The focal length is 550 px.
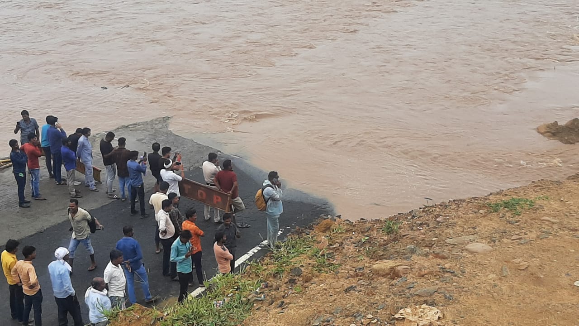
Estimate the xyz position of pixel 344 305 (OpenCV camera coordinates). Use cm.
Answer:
(70, 181, 704)

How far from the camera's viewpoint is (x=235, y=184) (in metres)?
10.6

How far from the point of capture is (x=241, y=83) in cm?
2186

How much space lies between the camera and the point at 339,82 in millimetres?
21797

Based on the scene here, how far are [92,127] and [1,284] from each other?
9.17 m

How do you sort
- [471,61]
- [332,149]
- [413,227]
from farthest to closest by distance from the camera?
[471,61] > [332,149] > [413,227]

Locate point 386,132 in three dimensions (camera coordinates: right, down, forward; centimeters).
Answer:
(305, -96, 1741)

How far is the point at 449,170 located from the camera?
1489cm

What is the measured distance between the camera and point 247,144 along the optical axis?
51.9 ft

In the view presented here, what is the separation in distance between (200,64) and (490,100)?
1212 cm

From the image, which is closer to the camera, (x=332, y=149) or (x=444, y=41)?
(x=332, y=149)

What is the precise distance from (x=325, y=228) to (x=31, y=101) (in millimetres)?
14640

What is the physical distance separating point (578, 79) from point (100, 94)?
18.8 meters

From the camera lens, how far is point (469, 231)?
8.91 m

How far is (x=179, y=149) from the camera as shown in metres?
14.6

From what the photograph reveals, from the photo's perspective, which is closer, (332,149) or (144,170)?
(144,170)

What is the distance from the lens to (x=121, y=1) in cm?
3553

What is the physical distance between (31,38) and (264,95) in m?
15.2

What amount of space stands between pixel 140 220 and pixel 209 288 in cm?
308

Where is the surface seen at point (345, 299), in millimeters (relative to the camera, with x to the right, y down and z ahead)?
(732, 1780, 7246)

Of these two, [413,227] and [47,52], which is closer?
[413,227]

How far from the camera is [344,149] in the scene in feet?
52.4

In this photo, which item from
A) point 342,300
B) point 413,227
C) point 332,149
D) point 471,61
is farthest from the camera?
point 471,61
